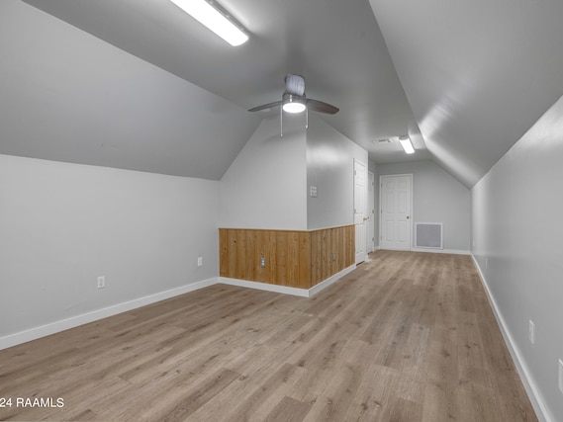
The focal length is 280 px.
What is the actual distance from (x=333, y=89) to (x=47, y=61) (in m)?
2.37

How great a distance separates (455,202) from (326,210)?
4517mm

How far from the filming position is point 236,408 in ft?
5.26

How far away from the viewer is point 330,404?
5.29ft

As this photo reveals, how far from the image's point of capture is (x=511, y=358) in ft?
6.63

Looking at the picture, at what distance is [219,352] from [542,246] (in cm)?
225

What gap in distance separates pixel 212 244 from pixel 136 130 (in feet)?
6.50

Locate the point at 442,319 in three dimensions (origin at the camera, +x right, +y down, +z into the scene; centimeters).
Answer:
(165, 111, 280)

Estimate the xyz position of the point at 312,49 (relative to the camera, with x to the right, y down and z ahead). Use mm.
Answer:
(244, -1266, 2193)

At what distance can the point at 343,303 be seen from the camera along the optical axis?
3348 millimetres

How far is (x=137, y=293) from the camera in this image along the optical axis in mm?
3363

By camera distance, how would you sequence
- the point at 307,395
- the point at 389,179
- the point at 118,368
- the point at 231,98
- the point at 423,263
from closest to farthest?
the point at 307,395 < the point at 118,368 < the point at 231,98 < the point at 423,263 < the point at 389,179

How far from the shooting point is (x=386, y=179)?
7731 mm

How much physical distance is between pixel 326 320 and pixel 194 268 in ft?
6.90

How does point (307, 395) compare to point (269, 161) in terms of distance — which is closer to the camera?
point (307, 395)

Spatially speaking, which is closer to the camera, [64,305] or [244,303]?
[64,305]

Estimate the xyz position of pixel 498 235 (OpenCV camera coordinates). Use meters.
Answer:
(2.17, 0.25, 2.72)

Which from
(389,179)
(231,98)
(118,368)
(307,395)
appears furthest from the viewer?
(389,179)

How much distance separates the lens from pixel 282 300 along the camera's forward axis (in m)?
3.50

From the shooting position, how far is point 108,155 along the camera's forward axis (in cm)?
297

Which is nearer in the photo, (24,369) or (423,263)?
(24,369)

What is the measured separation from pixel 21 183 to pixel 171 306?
1865 mm

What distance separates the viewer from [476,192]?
16.3ft
